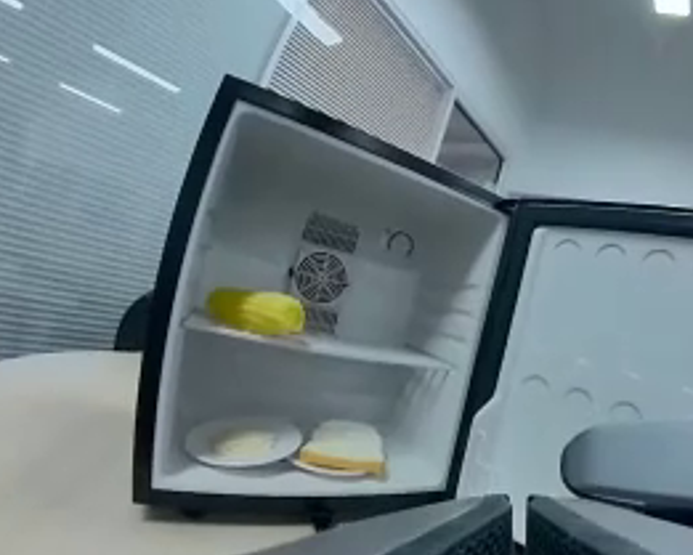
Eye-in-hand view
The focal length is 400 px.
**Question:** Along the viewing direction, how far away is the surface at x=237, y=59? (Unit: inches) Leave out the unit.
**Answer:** 56.9

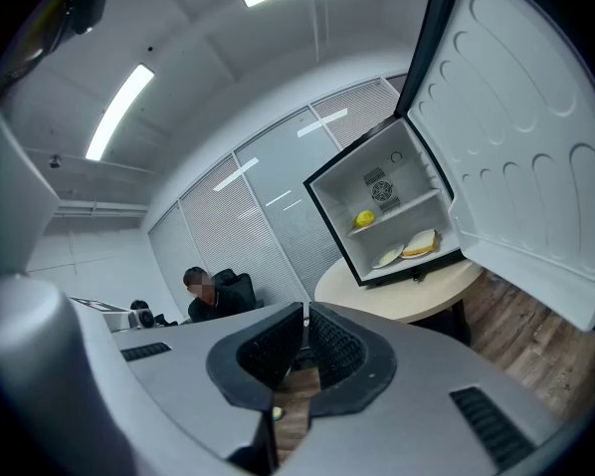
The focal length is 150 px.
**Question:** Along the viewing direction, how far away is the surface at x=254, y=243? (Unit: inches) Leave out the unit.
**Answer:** 67.9

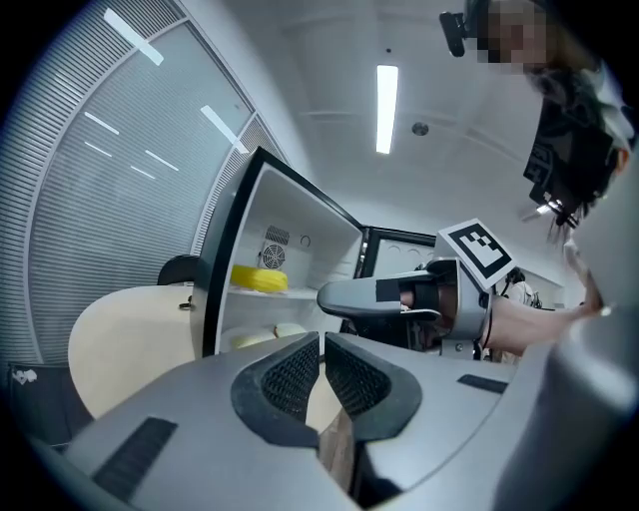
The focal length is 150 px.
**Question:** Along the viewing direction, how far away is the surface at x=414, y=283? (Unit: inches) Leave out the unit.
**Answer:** 4.3

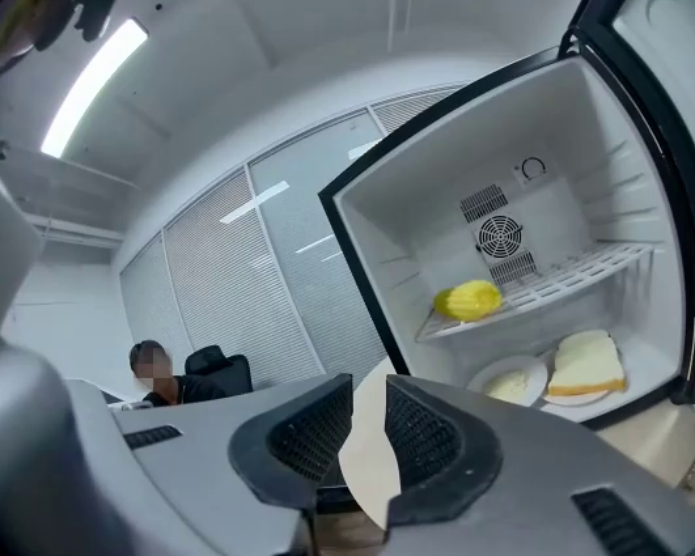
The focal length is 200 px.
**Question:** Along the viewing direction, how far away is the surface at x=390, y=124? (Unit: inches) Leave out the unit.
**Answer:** 50.7

